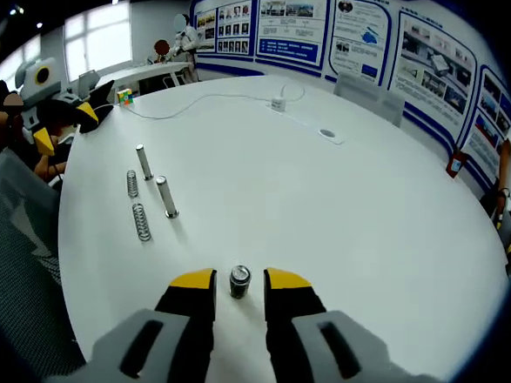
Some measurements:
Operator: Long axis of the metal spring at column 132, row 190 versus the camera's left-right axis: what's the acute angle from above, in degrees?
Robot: 64 deg
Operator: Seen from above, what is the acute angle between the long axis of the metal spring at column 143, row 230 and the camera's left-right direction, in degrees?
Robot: 56 deg
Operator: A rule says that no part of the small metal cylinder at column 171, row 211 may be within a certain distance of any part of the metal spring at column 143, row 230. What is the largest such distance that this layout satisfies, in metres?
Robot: 0.025 m
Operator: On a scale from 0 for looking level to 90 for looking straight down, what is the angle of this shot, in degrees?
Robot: 45 deg
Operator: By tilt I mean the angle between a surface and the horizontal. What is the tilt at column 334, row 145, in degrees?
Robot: 0 deg
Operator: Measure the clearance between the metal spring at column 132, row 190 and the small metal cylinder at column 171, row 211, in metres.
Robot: 0.065 m
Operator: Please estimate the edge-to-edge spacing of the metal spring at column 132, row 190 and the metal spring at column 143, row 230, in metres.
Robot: 0.032 m
